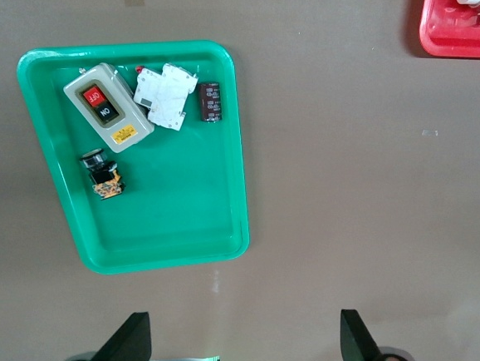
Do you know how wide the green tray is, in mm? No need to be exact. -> 262 mm
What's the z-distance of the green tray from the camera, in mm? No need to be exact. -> 519 mm
